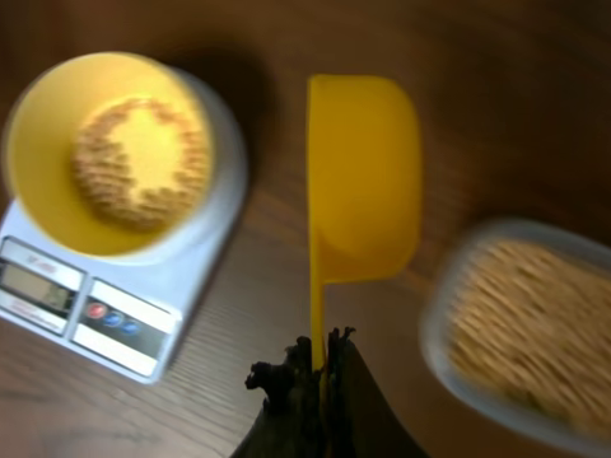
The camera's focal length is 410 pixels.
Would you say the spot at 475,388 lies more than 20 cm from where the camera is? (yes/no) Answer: yes
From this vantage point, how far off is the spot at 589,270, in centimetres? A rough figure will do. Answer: 26
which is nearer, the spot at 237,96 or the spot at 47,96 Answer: spot at 47,96
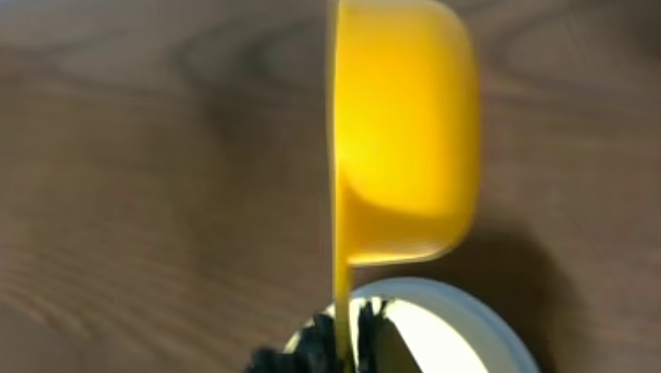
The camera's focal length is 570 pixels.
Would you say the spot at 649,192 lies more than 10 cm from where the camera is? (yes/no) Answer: yes
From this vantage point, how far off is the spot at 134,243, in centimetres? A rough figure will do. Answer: 48
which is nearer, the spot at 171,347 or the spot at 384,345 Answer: spot at 384,345
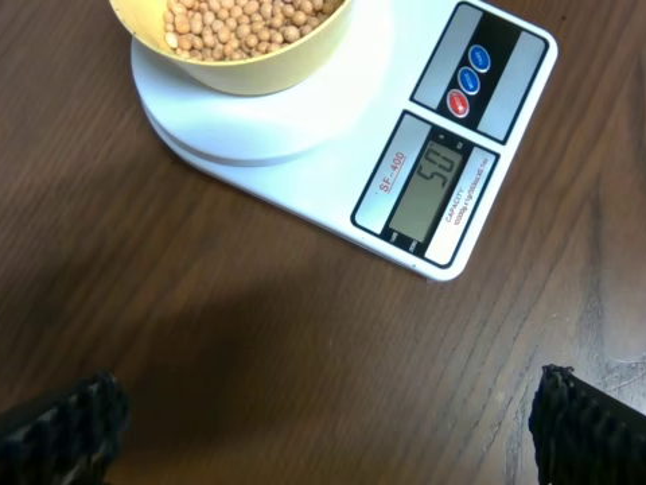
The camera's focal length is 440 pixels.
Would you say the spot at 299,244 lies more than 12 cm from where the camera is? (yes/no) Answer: yes
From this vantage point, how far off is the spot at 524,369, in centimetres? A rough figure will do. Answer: 21
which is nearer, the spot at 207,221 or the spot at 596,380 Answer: spot at 596,380
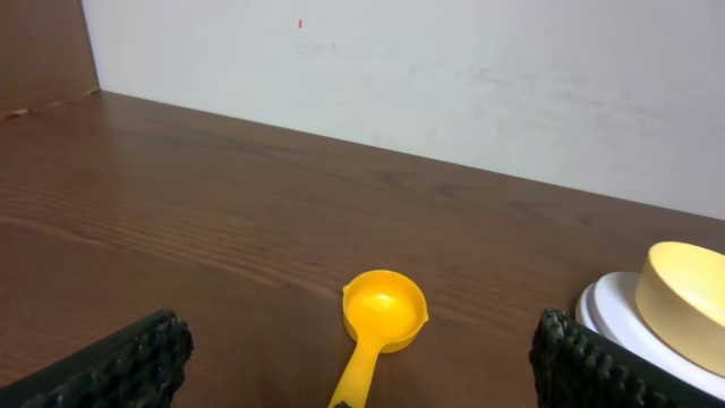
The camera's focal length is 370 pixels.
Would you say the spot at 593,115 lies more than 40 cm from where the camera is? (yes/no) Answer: yes
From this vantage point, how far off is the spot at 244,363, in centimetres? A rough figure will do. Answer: 25
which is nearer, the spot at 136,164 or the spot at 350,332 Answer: spot at 350,332
